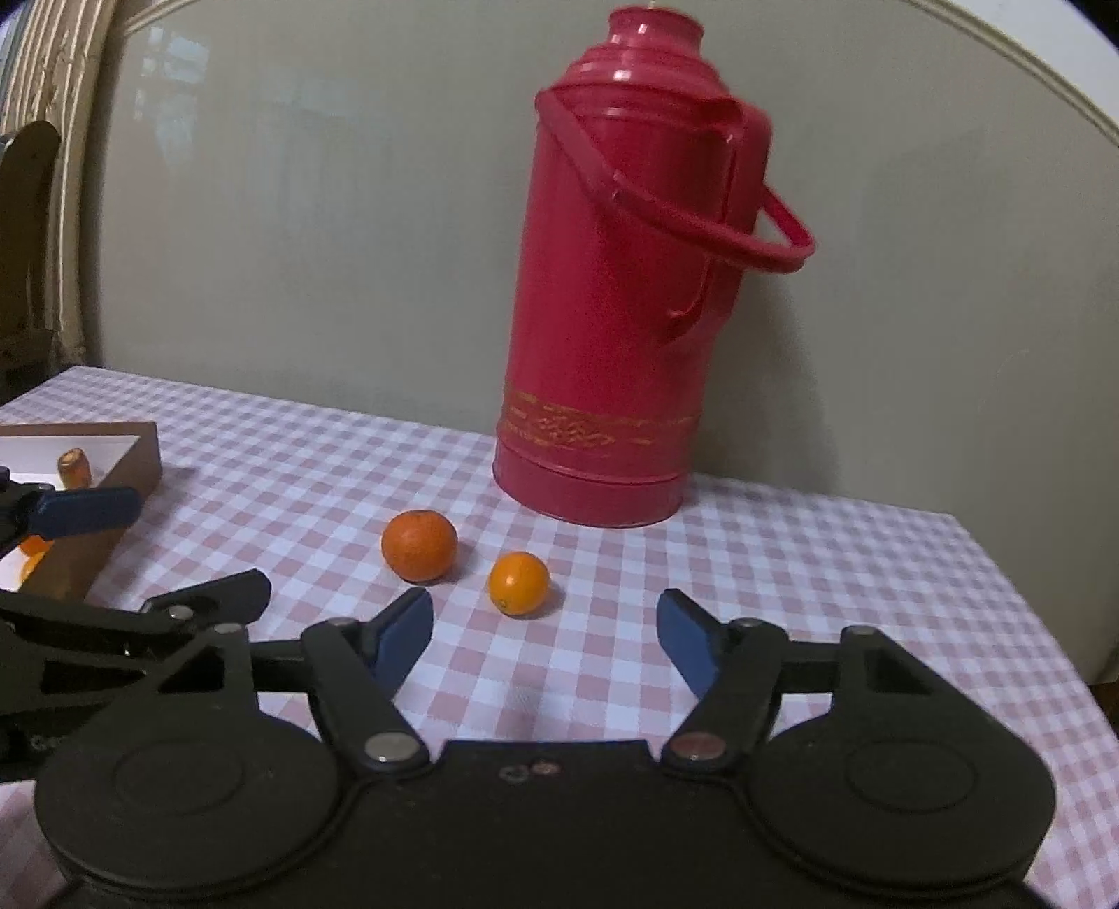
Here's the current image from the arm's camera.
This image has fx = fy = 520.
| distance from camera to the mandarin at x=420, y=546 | 0.267 m. |
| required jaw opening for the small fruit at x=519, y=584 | 0.031 m. |
